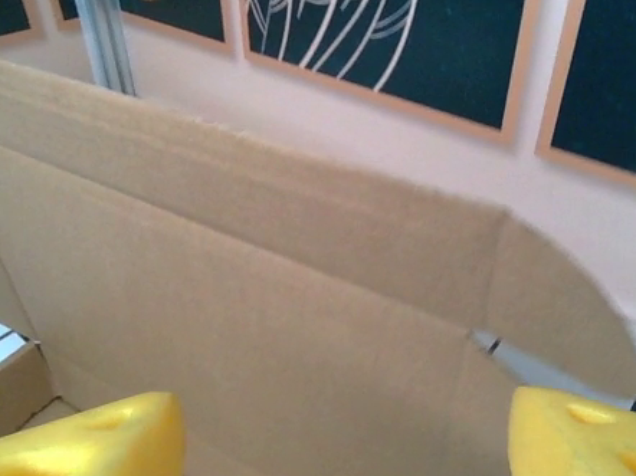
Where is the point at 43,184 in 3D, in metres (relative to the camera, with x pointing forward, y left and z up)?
(0.246, 0.118, 0.023)

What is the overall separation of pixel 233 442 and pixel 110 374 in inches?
3.55

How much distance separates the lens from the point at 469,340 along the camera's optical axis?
16.1 cm

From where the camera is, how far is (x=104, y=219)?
234mm

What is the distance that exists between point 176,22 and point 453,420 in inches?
25.38

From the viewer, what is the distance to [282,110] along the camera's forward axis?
0.64 meters

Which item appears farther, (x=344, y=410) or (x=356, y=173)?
(x=344, y=410)

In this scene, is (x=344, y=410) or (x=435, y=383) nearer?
(x=435, y=383)

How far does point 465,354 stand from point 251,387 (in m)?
0.11

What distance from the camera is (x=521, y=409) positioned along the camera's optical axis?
0.09m

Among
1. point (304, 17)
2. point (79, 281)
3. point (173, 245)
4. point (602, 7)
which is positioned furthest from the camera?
point (304, 17)

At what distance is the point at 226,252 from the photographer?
201mm

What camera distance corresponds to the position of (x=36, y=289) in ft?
1.05

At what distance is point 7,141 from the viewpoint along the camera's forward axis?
240mm

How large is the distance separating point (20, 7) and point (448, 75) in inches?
21.97

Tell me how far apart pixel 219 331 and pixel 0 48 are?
65.3cm

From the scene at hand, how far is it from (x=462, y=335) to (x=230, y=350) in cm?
11.0

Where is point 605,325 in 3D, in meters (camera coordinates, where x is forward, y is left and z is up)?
(0.128, -0.065, -0.020)

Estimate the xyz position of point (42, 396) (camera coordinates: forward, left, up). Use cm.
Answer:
(39.1, 18.6, -10.6)

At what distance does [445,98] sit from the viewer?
49.1cm

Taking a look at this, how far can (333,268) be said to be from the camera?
17.5 cm

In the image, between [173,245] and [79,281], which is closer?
[173,245]

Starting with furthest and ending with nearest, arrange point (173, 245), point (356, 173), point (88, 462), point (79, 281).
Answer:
point (79, 281), point (173, 245), point (356, 173), point (88, 462)
